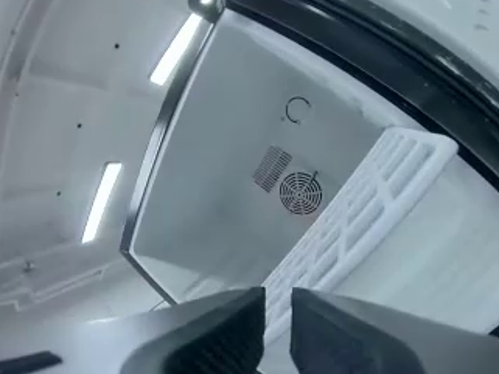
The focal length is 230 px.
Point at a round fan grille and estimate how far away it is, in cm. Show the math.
Position in the image: (303, 193)
Endpoints: (279, 193), (322, 193)
Size in the image = 322 - 279 = 43 px
Real size ~ 8.3 cm
Distance from the camera = focal length * real size / size in the image = 230 * 8.3 / 43 = 44.4 cm
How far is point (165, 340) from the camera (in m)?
0.057
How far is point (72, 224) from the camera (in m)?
3.092
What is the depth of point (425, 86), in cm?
12.7
